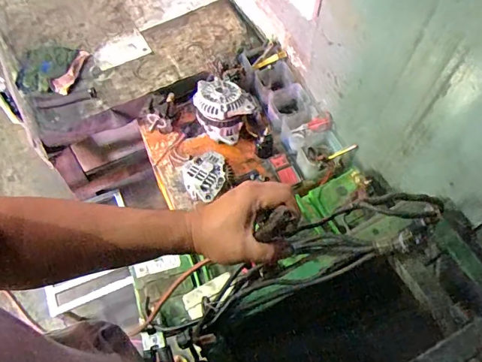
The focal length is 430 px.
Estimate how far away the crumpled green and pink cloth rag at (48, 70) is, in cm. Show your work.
Endpoints: (16, 84), (90, 54)
Real span ~ 23.8 cm
Apparent span = sqrt((90 - 16)**2 + (84 - 54)**2) = 80 px
Depth = focal length * real span / apparent span = 430 * 23.8 / 80 = 127.9 cm
